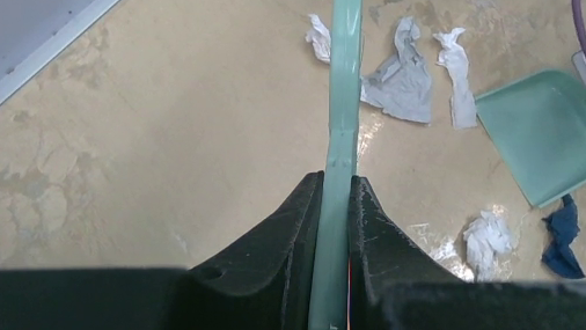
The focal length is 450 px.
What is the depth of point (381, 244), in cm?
8.9
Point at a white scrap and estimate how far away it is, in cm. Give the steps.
Pixel: (453, 58)
Edge pixels: (449, 32), (462, 127)
Size in pixels = sqrt((462 - 449)^2 + (127 - 32)^2) = 96 px
Actual size ≈ 11.7 cm
Depth = focal length * actual size / size in pixels = 450 * 11.7 / 96 = 54.8 cm
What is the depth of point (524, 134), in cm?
53.3
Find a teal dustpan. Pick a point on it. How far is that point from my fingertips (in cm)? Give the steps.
Where the fingertips would meet: pixel (336, 186), depth ≈ 14.8 cm
Teal dustpan: pixel (546, 124), depth ≈ 54.4 cm
Ahead = object depth - fingertip depth = 54.4 - 14.8 = 39.6 cm
Right of the fingertips ≈ 23.1 cm
Down from the fingertips ≈ -0.9 cm
Straight-line distance = sqrt(ahead^2 + right^2 + down^2) = sqrt(39.6^2 + 23.1^2 + (-0.9)^2) = 45.9 cm
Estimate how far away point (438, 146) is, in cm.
51.0
